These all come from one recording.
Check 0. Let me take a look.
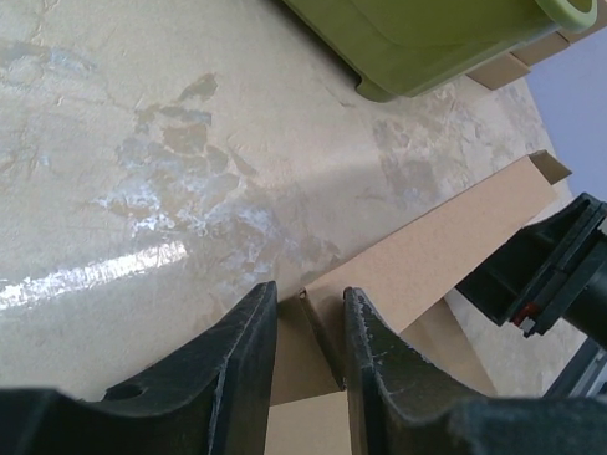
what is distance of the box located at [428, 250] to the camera About 18.5 centimetres.
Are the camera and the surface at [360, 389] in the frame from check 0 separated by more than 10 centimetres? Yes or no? No.
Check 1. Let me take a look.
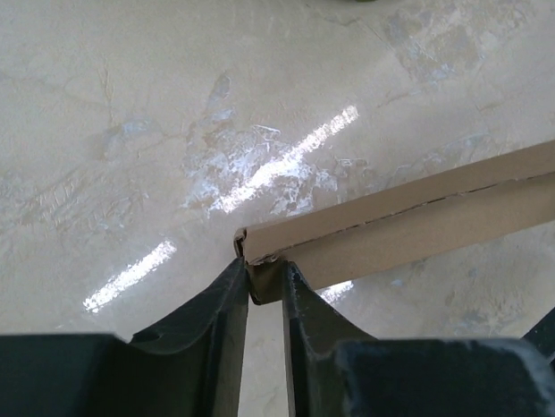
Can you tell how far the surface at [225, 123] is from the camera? About 29.1 centimetres.
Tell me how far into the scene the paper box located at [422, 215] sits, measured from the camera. About 15.5 centimetres.
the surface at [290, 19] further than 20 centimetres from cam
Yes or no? Yes.
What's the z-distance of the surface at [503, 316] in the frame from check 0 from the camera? About 30.7 centimetres.
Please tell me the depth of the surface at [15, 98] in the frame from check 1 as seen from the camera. About 28.0 centimetres.
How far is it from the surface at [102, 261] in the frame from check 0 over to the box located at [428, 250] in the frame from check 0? About 15.4 centimetres.
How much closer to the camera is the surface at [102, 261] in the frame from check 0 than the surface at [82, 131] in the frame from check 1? 4.3 centimetres.
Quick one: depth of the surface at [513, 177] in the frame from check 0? About 24.8 centimetres.
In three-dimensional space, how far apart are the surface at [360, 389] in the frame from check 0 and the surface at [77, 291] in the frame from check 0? About 18.5 centimetres.
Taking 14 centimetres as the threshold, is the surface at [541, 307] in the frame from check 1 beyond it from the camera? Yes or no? Yes.
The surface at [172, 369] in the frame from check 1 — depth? About 4.6 centimetres.
